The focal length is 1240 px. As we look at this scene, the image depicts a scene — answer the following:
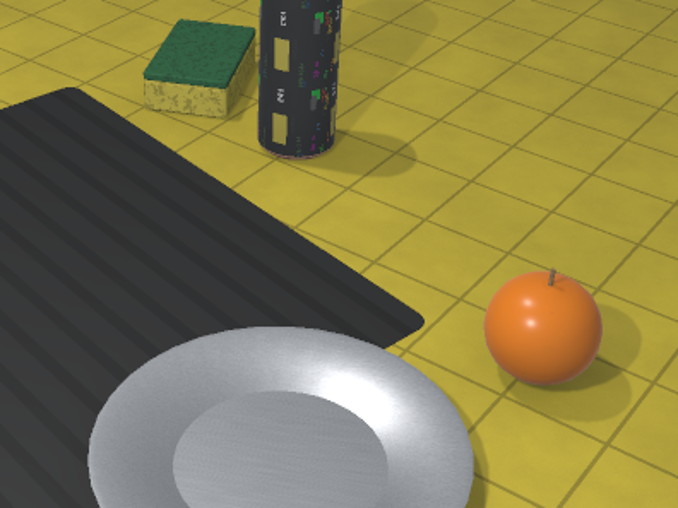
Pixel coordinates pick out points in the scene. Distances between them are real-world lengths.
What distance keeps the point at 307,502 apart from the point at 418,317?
0.527 feet

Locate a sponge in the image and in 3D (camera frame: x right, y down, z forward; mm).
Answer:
(199,69), at (-99, -132, 881)

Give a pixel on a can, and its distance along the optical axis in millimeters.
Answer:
[298, 52], 792 millimeters

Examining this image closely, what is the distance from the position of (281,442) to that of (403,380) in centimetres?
7.3

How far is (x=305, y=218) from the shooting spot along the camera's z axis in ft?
2.578

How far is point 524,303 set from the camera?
0.638 meters

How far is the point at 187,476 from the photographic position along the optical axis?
0.591 m

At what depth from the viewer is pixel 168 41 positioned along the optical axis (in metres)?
0.915

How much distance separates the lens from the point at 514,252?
30.17 inches

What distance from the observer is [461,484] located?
58.2cm

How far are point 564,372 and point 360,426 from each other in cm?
10.8

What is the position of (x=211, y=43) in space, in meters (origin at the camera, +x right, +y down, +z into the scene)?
(-0.094, -0.156, 0.916)

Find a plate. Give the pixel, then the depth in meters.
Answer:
(281, 462), 0.602 meters

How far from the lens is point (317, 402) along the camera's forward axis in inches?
25.13

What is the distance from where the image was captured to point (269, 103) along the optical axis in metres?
0.822

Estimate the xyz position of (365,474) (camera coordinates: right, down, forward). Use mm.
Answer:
(13, 106, 598)
